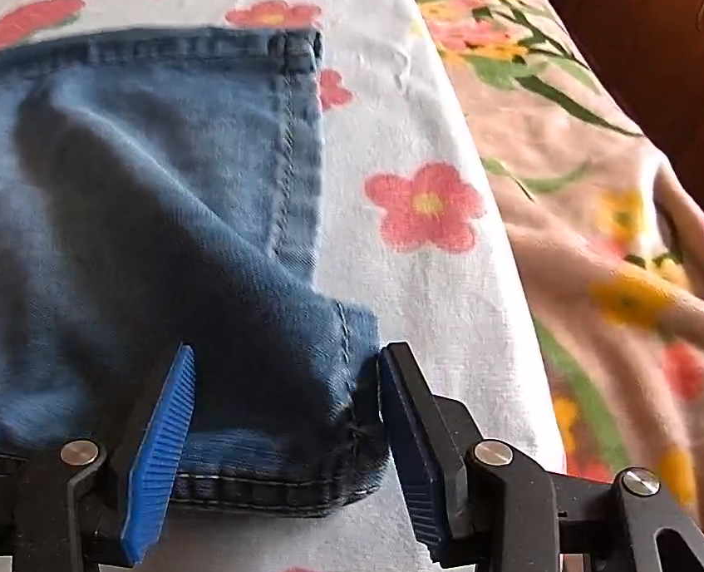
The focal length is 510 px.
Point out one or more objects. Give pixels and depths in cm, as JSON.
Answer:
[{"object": "pants", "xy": [91, 242], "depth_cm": 15.6}, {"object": "flower-print bed cover", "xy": [423, 125], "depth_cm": 21.4}]

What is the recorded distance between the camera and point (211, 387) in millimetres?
132

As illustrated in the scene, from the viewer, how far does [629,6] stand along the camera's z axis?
1.231m

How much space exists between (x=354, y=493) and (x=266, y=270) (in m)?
0.062

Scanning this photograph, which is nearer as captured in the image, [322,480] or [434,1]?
[322,480]

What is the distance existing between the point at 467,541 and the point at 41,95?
0.246 metres

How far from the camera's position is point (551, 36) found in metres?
0.845

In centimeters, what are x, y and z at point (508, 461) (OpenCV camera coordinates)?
(2.7, 3.0, 8.0)

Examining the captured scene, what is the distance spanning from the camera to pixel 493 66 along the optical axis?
749 millimetres

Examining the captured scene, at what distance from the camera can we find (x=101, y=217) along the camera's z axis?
0.159 metres

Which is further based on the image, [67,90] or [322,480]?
[67,90]

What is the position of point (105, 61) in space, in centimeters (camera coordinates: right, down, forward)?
(-12.1, -11.1, 21.7)

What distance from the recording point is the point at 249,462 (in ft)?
0.390

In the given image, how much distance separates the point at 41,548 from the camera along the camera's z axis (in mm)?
54

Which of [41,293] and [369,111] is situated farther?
[369,111]

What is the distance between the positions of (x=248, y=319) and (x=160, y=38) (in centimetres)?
17.0

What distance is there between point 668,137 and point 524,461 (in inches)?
56.40

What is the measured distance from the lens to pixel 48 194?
0.168 m
